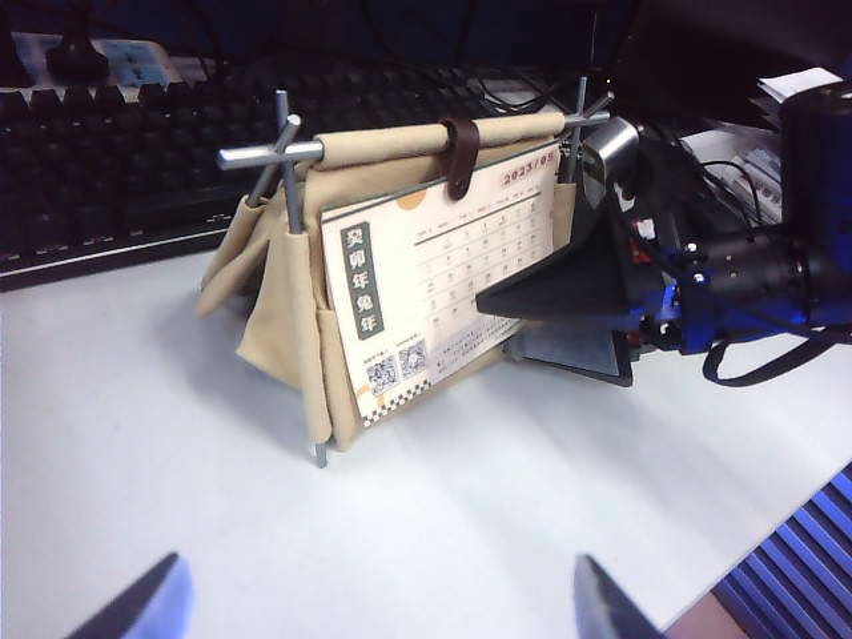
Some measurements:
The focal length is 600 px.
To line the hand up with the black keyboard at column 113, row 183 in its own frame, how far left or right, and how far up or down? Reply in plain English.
It's 19.4 centimeters left and 2.8 centimeters down in the gripper's frame.
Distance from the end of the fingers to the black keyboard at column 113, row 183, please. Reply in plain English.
My estimate: 36.2 centimeters.
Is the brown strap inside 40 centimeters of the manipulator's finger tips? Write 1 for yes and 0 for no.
1
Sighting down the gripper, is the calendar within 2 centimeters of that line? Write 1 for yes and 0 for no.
0
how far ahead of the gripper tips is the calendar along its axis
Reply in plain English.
22.2 centimeters along the approach axis.
